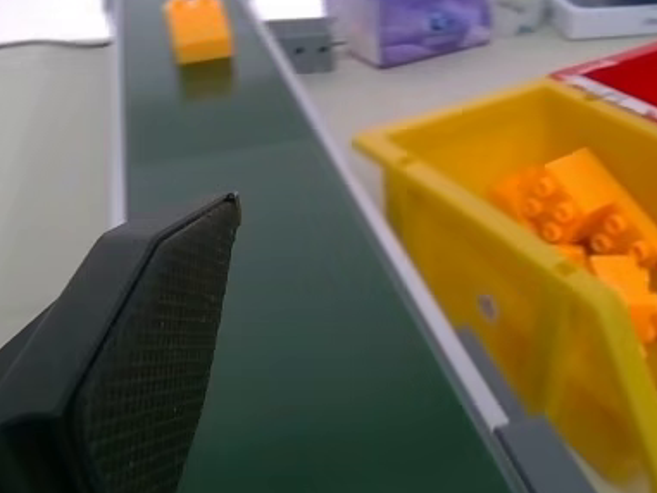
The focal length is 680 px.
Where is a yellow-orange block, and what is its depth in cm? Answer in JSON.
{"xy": [197, 23], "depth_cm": 40.2}
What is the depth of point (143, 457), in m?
0.068
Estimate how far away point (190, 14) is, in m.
0.409
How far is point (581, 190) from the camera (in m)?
0.313
